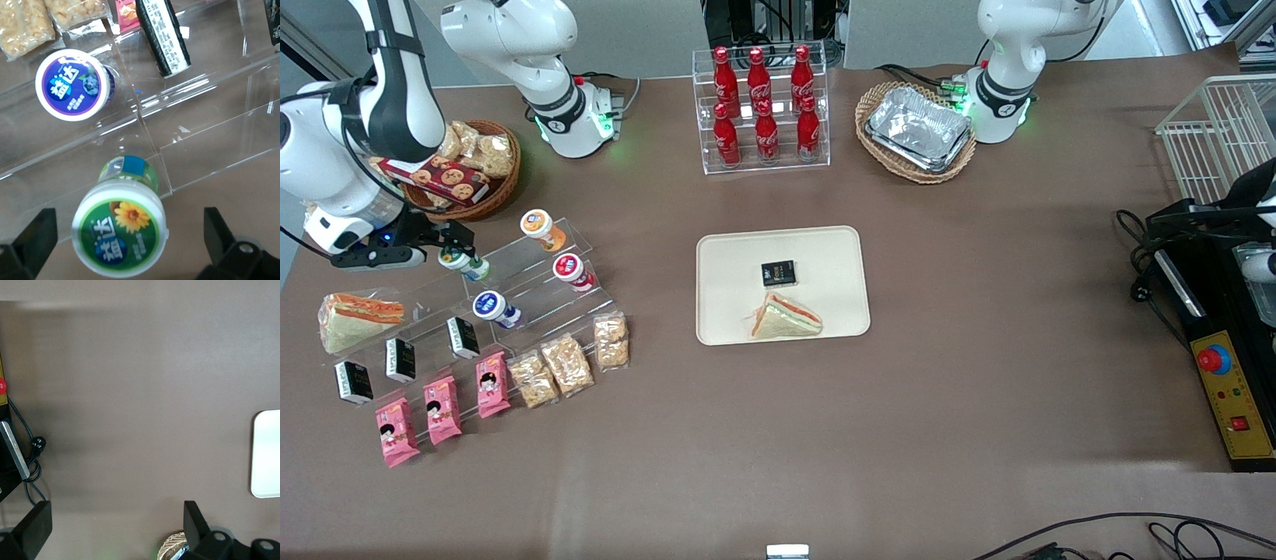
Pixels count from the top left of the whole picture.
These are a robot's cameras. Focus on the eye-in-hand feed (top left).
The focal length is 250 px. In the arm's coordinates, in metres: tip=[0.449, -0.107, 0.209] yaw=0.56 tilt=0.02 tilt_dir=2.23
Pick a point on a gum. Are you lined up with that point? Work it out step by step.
Gum: pixel (120, 227)
Where the gripper would land: (132, 210)
Error right in the picture ~ -0.006 m
Error up in the picture ~ -0.002 m
Picture right, in the arm's axes = (cos(yaw), sin(yaw)) = (cos(0.56), sin(0.56)) = (0.847, 0.531)
Picture up, in the arm's axes = (-sin(yaw), cos(yaw)) = (-0.531, 0.847)
Move = error right * picture right + error up * picture up = -0.006 * (0.847, 0.531) + (-0.002) * (-0.531, 0.847) = (-0.004, -0.005) m
Target = tip + move = (0.449, -0.107) + (-0.004, -0.005) = (0.445, -0.112) m
Distance to move = sqrt((-0.004)**2 + (-0.005)**2) = 0.006 m
Lined up (within 0.02 m)? 0.006 < 0.02, so yes
